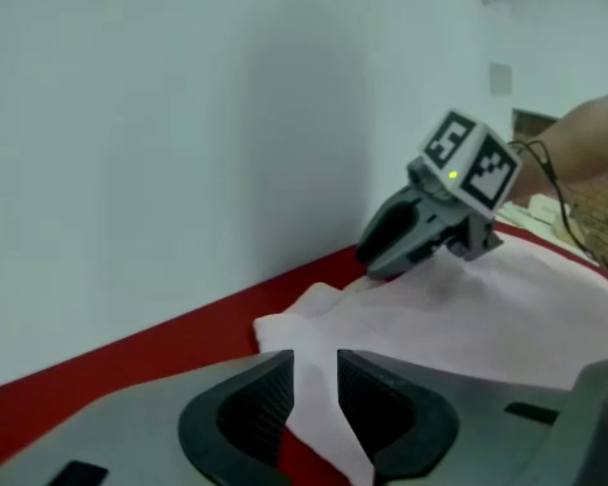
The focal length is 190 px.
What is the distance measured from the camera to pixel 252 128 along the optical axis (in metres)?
0.179

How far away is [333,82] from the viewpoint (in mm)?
211

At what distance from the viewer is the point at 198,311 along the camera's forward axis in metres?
0.197

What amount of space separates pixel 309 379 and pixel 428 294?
6.32 inches

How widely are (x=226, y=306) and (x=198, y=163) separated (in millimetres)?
151

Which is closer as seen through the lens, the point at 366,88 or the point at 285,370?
the point at 285,370

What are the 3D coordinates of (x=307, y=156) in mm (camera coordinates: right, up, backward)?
(4, 106, -230)

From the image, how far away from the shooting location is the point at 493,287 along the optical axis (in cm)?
21.0

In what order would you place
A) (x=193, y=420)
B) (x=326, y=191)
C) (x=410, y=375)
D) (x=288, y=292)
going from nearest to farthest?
(x=193, y=420) < (x=410, y=375) < (x=288, y=292) < (x=326, y=191)

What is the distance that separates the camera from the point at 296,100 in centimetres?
19.3

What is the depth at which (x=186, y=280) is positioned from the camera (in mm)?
185

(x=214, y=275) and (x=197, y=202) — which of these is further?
(x=214, y=275)

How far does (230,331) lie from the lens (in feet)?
0.578

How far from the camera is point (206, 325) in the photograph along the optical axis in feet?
0.592

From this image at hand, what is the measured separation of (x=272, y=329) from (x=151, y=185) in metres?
0.169

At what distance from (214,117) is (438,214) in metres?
0.226

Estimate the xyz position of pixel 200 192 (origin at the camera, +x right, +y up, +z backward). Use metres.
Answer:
(-0.097, 0.048, -0.171)
